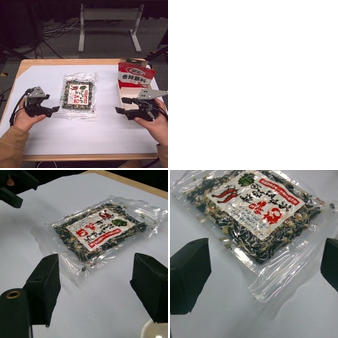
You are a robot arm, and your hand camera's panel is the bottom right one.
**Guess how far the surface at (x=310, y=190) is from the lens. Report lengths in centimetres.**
Approx. 24.8cm.

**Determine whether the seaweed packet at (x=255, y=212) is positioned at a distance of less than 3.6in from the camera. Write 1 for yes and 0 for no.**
0

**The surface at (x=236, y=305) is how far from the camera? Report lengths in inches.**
Approx. 6.6in.

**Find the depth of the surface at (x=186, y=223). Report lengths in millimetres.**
Approx. 223mm.

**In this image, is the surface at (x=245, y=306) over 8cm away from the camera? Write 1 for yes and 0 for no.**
1

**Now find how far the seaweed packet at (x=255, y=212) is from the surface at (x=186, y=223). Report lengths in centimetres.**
Approx. 10.3cm.

